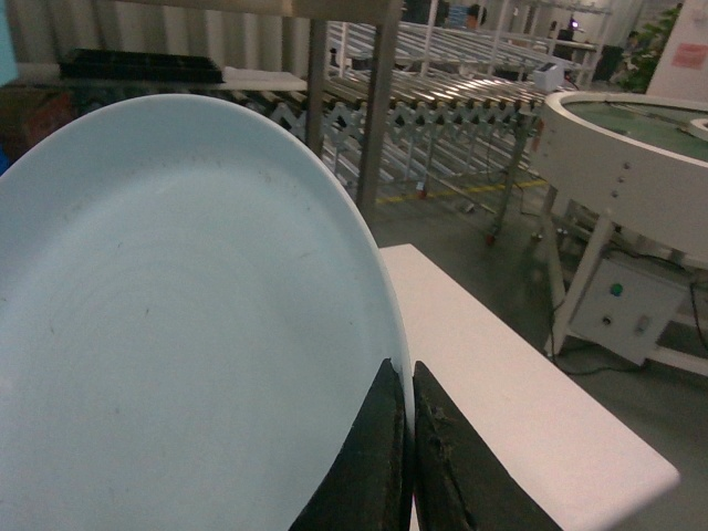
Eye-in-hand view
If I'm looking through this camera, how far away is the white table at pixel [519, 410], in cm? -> The white table at pixel [519, 410] sits about 47.7 centimeters away.
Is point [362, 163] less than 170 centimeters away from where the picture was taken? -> Yes
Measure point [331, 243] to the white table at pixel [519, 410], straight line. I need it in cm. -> About 43.3 centimeters apart.
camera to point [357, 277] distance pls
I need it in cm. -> Roughly 10.8 centimeters.
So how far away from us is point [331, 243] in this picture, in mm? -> Maybe 115 millimeters.
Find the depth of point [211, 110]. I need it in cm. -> Point [211, 110] sits about 12.8 centimeters away.
